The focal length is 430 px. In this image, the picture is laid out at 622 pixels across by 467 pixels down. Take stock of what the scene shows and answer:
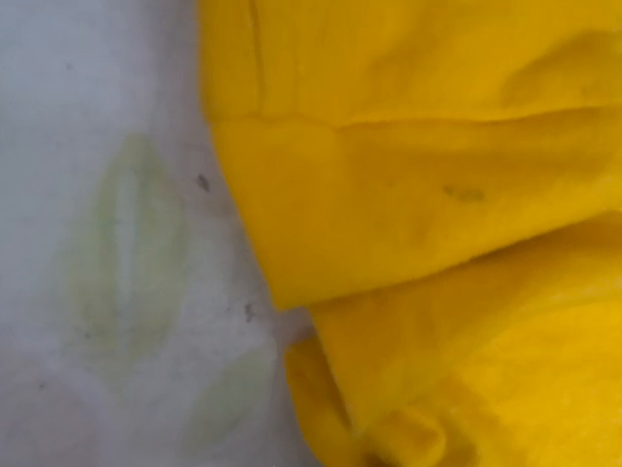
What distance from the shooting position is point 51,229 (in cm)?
7.7

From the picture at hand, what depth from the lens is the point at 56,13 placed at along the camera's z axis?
2.93 inches

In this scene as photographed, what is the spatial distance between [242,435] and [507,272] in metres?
0.06

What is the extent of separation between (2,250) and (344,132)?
0.06 m

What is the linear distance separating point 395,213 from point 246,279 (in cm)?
3.0

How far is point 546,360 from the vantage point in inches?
3.75

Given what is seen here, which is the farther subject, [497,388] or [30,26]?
[497,388]

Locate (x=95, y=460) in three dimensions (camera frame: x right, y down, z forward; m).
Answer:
(-0.037, 0.038, 0.082)

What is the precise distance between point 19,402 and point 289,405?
0.04 m

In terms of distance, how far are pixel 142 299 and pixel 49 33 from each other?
0.04 meters

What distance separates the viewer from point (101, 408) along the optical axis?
0.08m

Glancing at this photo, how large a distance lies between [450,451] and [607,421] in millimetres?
54

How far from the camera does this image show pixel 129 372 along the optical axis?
0.08 meters

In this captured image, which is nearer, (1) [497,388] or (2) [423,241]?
(2) [423,241]

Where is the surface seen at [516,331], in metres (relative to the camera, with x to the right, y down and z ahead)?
(0.047, 0.021, 0.091)

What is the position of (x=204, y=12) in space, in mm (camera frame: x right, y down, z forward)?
(-16, -32, 76)

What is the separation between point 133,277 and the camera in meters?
0.08

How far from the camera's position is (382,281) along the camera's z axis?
75 mm

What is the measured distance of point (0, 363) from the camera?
3.06 inches

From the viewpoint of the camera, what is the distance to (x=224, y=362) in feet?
0.28
